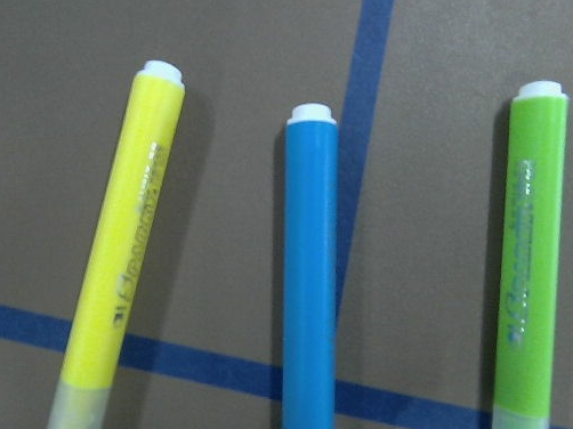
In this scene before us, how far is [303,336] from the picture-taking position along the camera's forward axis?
151mm

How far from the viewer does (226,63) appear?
166 mm

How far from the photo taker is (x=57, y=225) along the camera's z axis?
6.36 inches

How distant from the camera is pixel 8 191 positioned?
0.16 metres

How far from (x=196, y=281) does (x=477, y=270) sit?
8.7cm

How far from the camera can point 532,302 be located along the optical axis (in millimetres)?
154

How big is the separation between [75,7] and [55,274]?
86mm

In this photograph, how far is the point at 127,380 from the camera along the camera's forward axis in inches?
6.33

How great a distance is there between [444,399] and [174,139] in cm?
11.6

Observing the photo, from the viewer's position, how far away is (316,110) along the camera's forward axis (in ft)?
0.51

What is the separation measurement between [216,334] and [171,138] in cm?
6.2

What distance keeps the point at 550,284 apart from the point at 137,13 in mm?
150

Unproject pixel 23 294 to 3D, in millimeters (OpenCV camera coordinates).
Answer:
(-81, 25, 160)

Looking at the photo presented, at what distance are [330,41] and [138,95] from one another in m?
0.06

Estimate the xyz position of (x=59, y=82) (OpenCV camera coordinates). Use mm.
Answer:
(-72, -42, 163)

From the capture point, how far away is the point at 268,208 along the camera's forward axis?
0.539 ft

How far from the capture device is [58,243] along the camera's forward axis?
161mm

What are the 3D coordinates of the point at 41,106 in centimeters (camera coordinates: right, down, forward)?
(-7.8, -3.4, 16.3)
